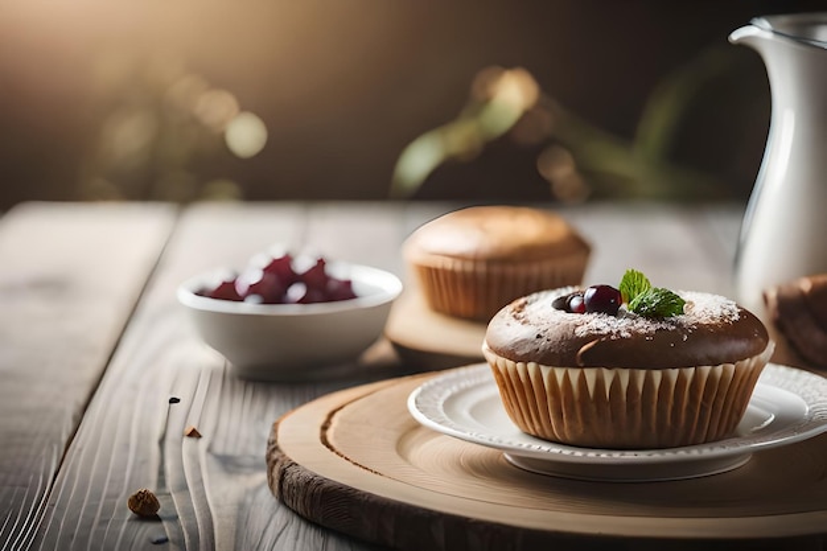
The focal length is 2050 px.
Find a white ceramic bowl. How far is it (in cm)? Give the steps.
Location: (293, 325)
Edges: (198, 330), (389, 312)
Span in the image = sqrt((389 - 198)^2 + (330 - 312)^2) = 192 px
Real span ≈ 6.5 cm
Distance from the camera = focal length * real span / span in the image = 2050 * 6.5 / 192 = 69.4 cm
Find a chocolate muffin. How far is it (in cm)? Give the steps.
Location: (625, 367)
Edges: (490, 365), (760, 373)
Span in the image = sqrt((760 - 490)^2 + (373 - 365)^2) = 270 px
Real span ≈ 7.3 cm
Distance from the camera = focal length * real span / span in the image = 2050 * 7.3 / 270 = 55.4 cm
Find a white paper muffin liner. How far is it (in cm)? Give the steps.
Location: (628, 401)
Edges: (503, 401), (749, 398)
Span in the image = sqrt((749 - 503)^2 + (401 - 398)^2) = 246 px
Real span ≈ 6.7 cm
Distance from the camera = focal length * real span / span in the image = 2050 * 6.7 / 246 = 55.8 cm
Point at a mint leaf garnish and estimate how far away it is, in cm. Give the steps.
Location: (657, 303)
Edges: (629, 303), (684, 303)
Span in the image = 684 - 629 = 55 px
Real span ≈ 1.5 cm
Distance from the camera = focal length * real span / span in the image = 2050 * 1.5 / 55 = 55.9 cm
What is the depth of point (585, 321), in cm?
56.4
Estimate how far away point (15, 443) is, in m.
0.63
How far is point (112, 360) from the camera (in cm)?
73.5
